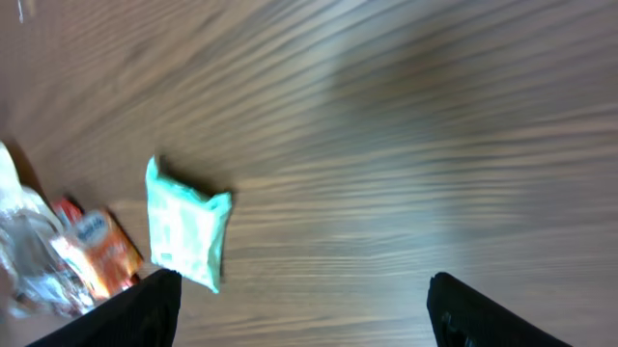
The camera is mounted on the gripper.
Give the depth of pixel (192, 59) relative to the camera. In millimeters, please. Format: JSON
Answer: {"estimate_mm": 224}
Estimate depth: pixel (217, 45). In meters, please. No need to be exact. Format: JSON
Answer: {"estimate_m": 0.21}
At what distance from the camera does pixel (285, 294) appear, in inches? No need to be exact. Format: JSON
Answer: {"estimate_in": 12}
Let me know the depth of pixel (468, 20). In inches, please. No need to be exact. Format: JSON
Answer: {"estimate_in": 7}
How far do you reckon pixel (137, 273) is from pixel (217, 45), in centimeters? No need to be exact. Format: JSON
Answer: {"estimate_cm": 29}
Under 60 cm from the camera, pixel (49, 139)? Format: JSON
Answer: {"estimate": true}
